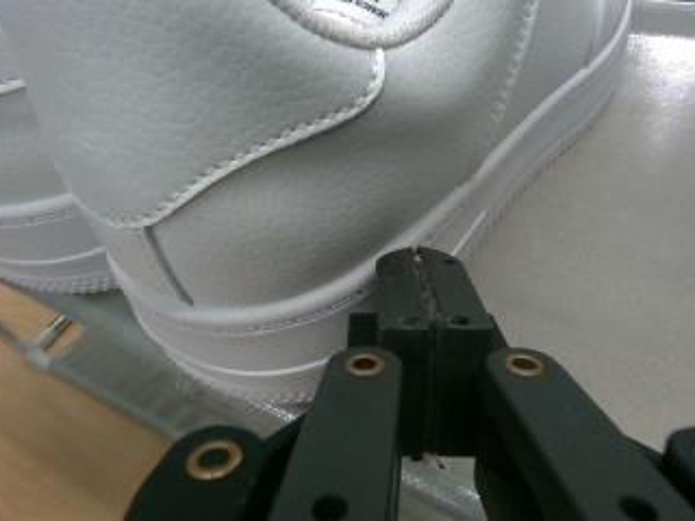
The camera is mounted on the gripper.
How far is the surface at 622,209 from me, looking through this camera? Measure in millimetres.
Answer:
162mm.
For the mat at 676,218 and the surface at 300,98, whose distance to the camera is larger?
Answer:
The mat at 676,218.
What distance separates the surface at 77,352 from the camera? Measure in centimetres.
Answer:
38.3cm.
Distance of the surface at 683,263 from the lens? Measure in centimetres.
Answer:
14.3cm.
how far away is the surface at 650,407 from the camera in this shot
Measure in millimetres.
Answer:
108mm.
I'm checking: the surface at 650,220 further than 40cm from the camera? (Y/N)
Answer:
N.
